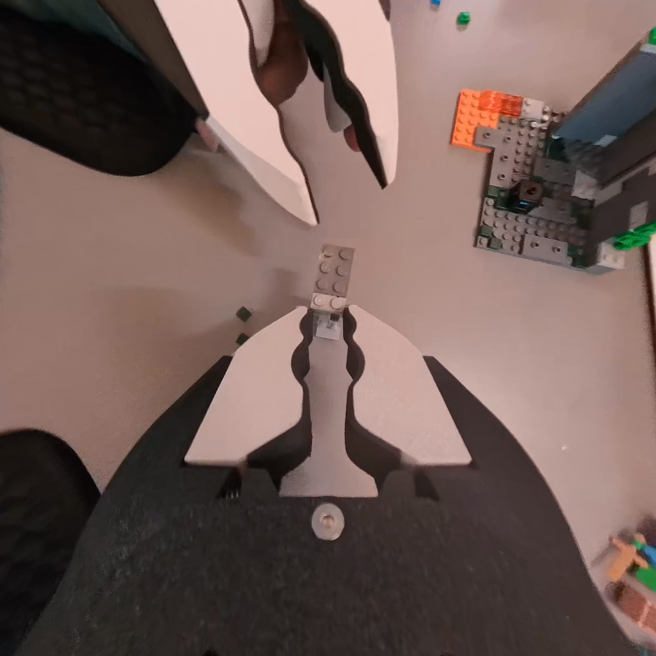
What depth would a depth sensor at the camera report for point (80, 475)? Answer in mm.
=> 179 mm
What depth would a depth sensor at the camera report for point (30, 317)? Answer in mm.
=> 196 mm
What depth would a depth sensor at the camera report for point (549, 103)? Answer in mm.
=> 225 mm
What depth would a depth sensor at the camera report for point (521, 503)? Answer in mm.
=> 56 mm
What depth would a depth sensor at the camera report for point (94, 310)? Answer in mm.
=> 198 mm
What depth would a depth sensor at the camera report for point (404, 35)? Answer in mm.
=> 230 mm
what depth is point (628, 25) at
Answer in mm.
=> 235 mm
